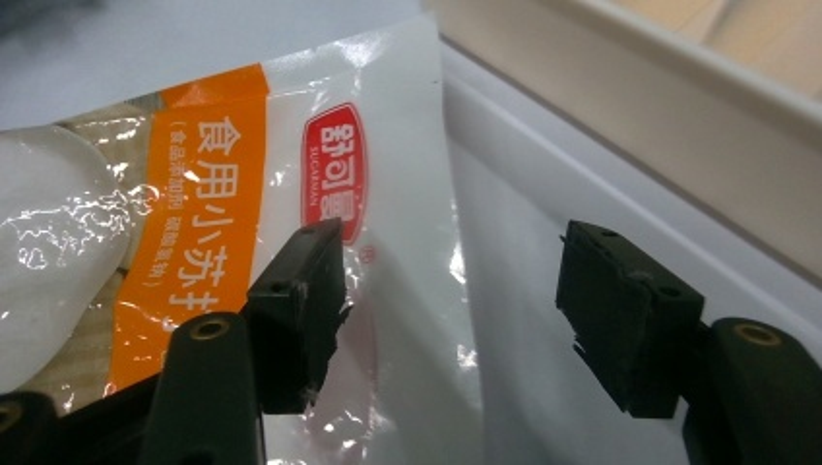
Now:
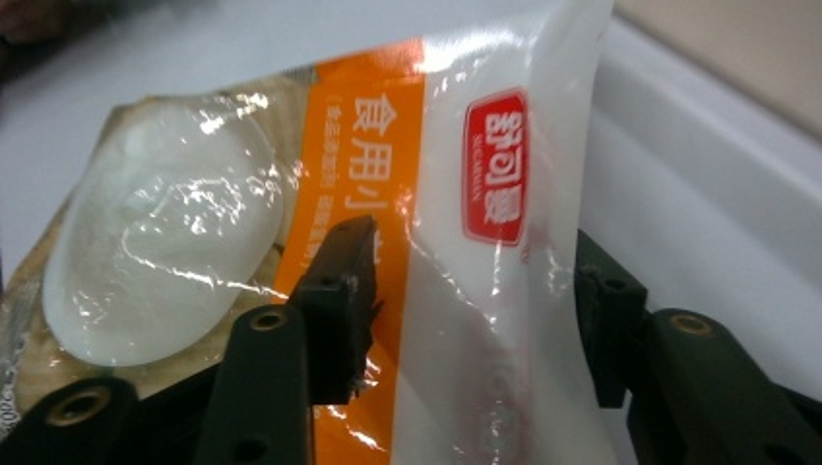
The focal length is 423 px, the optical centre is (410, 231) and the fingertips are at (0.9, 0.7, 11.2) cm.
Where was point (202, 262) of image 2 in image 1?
[39, 295]
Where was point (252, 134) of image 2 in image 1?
[95, 162]
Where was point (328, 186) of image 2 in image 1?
[176, 208]
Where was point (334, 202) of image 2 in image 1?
[182, 222]
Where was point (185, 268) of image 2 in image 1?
[18, 303]
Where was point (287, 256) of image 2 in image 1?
[131, 278]
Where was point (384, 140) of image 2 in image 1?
[230, 159]
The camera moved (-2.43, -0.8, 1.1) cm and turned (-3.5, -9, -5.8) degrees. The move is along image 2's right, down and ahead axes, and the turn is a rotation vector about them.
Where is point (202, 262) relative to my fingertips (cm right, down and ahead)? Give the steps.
Match in image 1: (39, 295)
Lens distortion: small
Without the rotation = (39, 295) rotated by (3.5, 9, 5.8) degrees = (142, 233)
Parallax in x = 142 - 202 = -60 px
Pixels from centre = 142 - 410 = -268 px
Depth = (focal length * move right - pixels from centre * move ahead) / parallax = (423 * (-2.43) - (-268) * 1.1) / (-60) = (-1027.89 - (-294.8)) / (-60) = -733.09 / (-60) = 12.2 cm
Right of the camera = (x - centre x) * depth / focal length = (202 - 410) * 12.2 / 423 = -6.0 cm
Down from the camera = (y - centre y) * depth / focal length = (262 - 231) * 12.2 / 423 = 0.9 cm
From the fingertips = (right, down, depth) - fingertips = (-6.0, 0.9, 12.2) - (0.9, 0.7, 11.2) = (-6.9, 0.2, 1.0) cm
Between the fingers? no
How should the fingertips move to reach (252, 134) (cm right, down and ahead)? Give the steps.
Match in image 1: (95, 162)
Lens distortion: small
Without the rotation = (95, 162) rotated by (3.5, 9, 5.8) degrees = (194, 117)
Parallax in x = 194 - 252 = -58 px
Pixels from centre = 194 - 410 = -216 px
Depth = (focal length * move right - pixels from centre * move ahead) / parallax = (423 * (-2.43) - (-216) * 1.1) / (-58) = (-1027.89 - (-237.6)) / (-58) = -790.29 / (-58) = 13.6 cm
Right of the camera = (x - centre x) * depth / focal length = (252 - 410) * 13.6 / 423 = -5.1 cm
Down from the camera = (y - centre y) * depth / focal length = (134 - 231) * 13.6 / 423 = -3.1 cm
From the fingertips = (right, down, depth) - fingertips = (-5.1, -3.1, 13.6) - (0.9, 0.7, 11.2) = (-6.0, -3.8, 2.4) cm
Between the fingers? no
